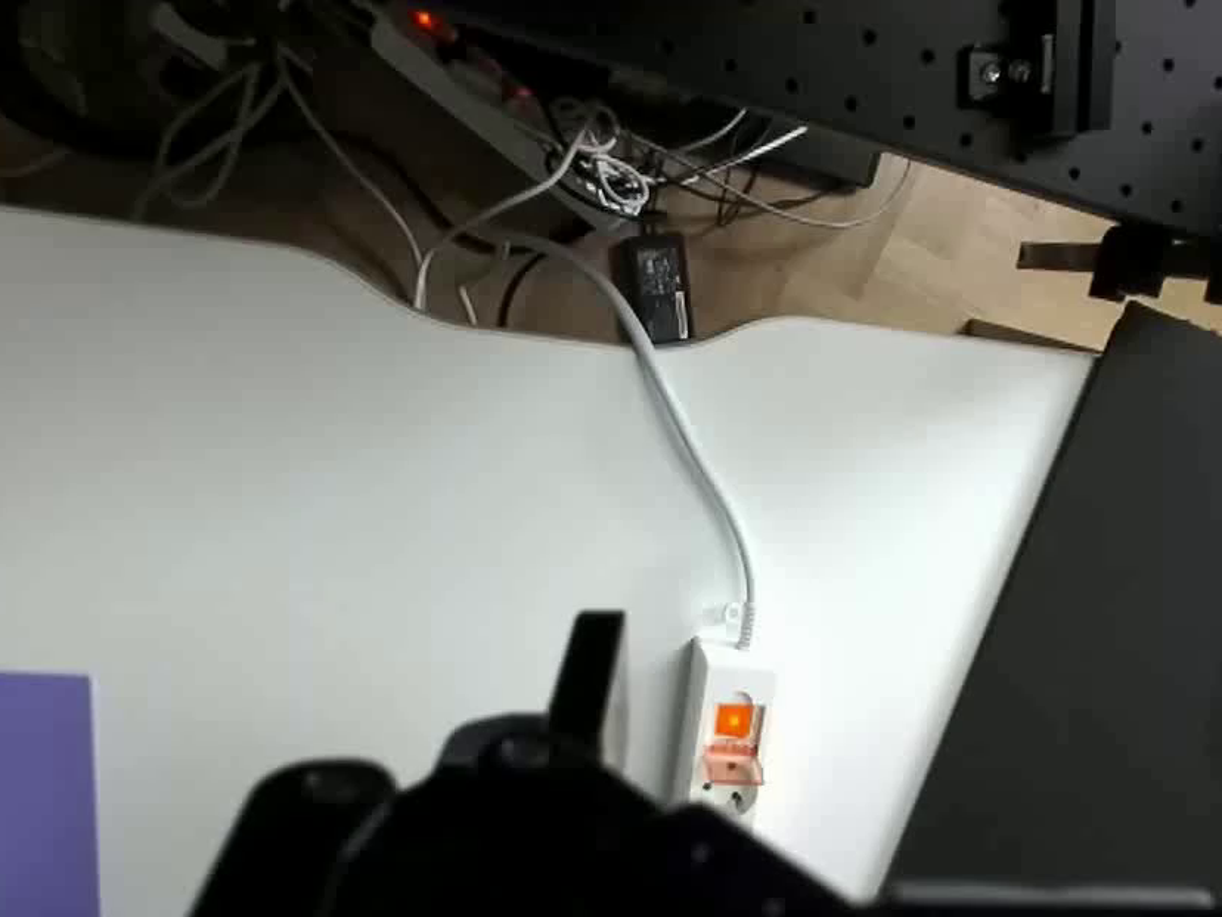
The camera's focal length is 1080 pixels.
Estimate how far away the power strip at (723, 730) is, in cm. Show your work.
Physical span: about 5.0 cm
Edges: (683, 727), (765, 735)
Span in pixels = sqrt((765 - 683)^2 + (735 - 727)^2) = 82 px
Distance from the camera = focal length * physical span / span in pixels = 1080 * 5.0 / 82 = 65.9 cm
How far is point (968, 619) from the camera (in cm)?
69.0
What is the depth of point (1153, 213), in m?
0.619
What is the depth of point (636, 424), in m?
0.615
